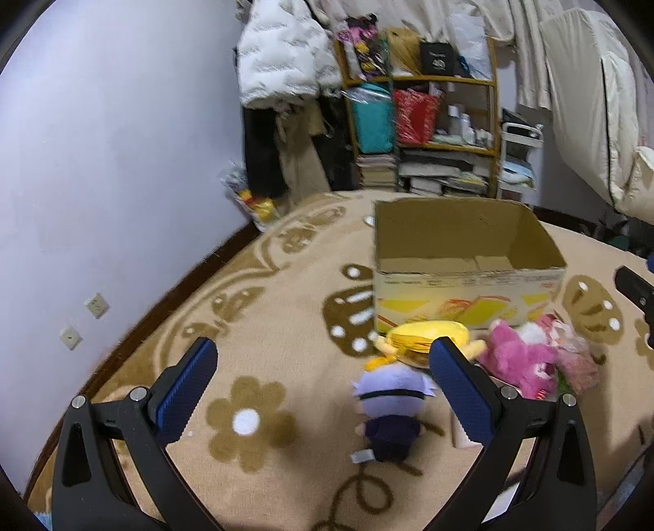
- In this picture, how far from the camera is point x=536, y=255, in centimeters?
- 26.7 cm
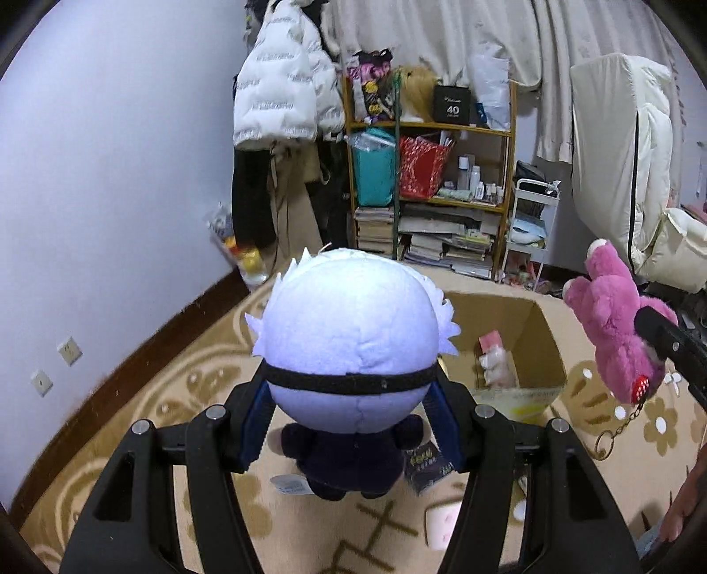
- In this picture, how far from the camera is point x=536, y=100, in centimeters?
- 81.8 cm
